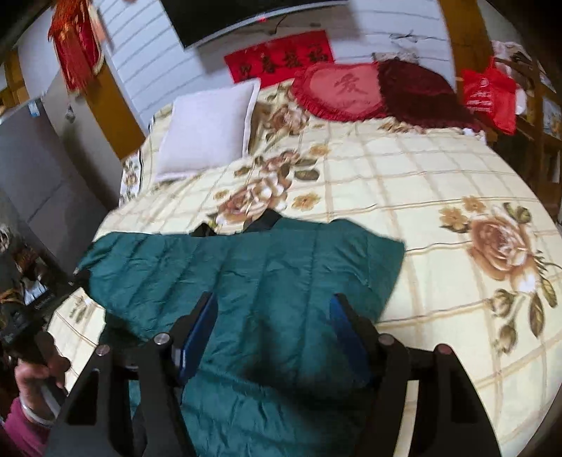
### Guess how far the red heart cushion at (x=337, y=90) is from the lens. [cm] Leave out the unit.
69.5

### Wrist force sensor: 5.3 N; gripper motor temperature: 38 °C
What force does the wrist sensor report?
The wrist sensor reports a force of 5.3 N.

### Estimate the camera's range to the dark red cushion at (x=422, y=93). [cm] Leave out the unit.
57.5

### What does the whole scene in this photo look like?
A dark teal garment lies spread out on a bed with a cream, floral-patterned cover, and black gripper jaws reach in from the bottom edge. A pale pillow and red cushions are at the far end of the bed. A hand holding a black device is visible at the left.

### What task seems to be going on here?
A garment on a bed seems to be getting handled, perhaps to fold or straighten it.

